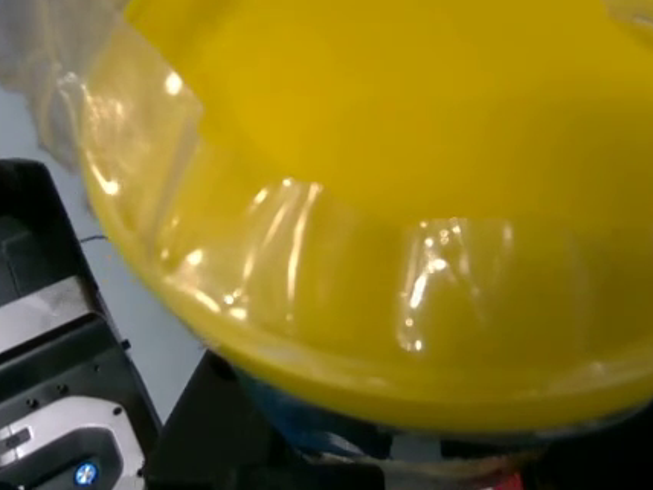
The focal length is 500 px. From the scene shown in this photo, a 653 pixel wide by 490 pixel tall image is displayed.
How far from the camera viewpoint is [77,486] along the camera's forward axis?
0.425 metres

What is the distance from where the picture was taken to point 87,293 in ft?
1.639

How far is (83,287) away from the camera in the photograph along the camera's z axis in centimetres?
50.3

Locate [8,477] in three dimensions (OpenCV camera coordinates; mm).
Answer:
(-257, 188, 417)

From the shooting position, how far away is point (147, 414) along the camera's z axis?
0.451 metres

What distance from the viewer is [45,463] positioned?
0.427 metres

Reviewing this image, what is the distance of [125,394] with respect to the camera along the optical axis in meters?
0.460

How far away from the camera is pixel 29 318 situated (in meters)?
0.484

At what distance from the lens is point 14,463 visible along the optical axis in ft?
1.372

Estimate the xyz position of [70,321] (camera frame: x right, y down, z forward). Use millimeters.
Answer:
(-239, 72, 483)

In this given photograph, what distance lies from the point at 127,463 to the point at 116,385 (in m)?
0.076

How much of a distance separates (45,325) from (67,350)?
0.031 m

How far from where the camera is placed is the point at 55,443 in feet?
1.408

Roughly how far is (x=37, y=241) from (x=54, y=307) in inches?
3.40

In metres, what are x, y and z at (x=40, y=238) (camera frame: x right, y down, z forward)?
(-0.296, -0.006, 0.535)

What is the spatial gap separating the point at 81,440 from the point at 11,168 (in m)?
0.317
